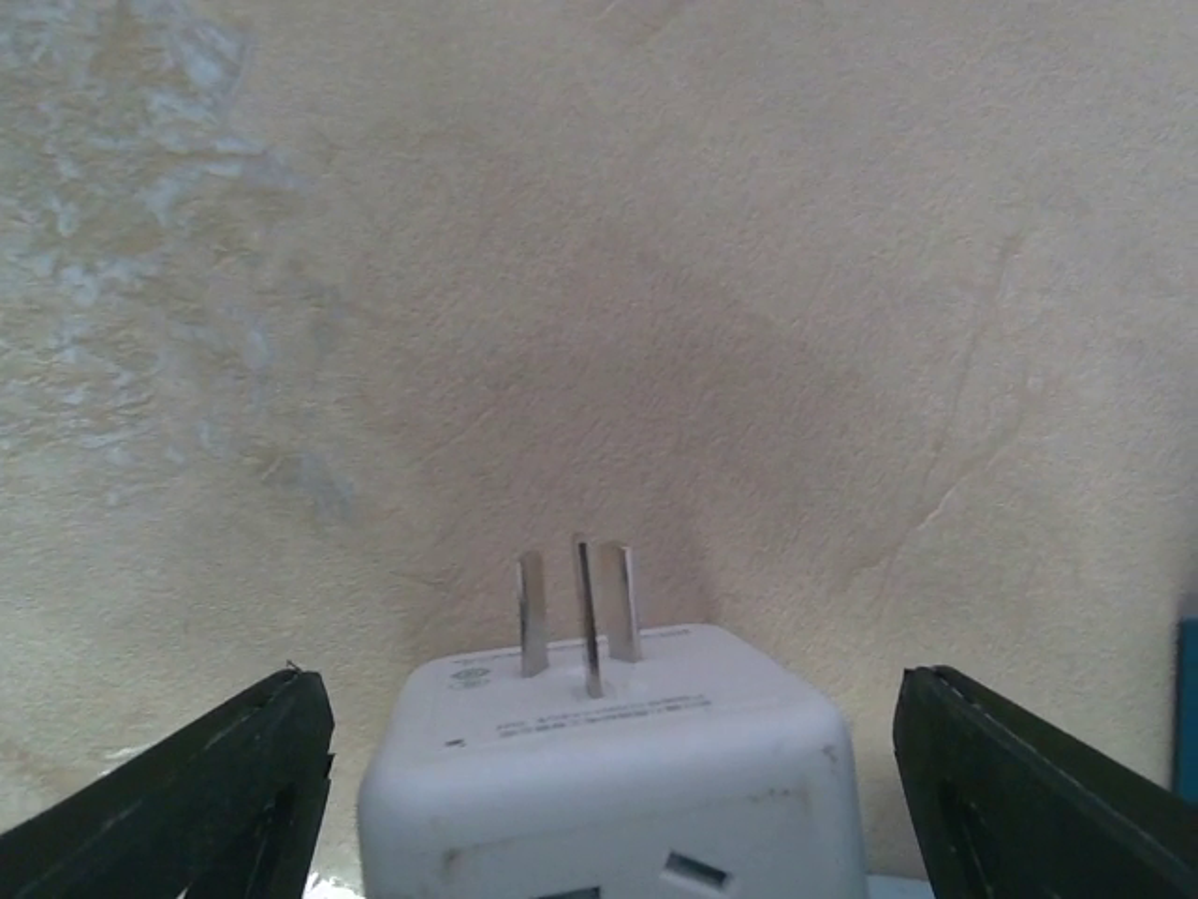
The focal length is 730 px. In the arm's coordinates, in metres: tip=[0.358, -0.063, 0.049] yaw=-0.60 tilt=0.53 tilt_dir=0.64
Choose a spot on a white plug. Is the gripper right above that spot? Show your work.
White plug: at (671, 768)
Where the gripper would land: (611, 710)
Error right in the picture: about 0.003 m
Error up in the picture: about -0.001 m
Picture right, in the arm's axes = (cos(yaw), sin(yaw)) = (cos(-0.60), sin(-0.60)) = (0.825, -0.565)
Picture up, in the arm's axes = (-sin(yaw), cos(yaw)) = (0.565, 0.825)
Move = error right * picture right + error up * picture up = 0.003 * (0.825, -0.565) + (-0.001) * (0.565, 0.825) = (0.002, -0.003) m
Target = tip + move = (0.358, -0.063) + (0.002, -0.003) = (0.360, -0.066) m
Length of the move = sqrt(0.002^2 + (-0.003)^2) = 0.004 m
Lined up (within 0.02 m)? 0.004 < 0.02, so yes
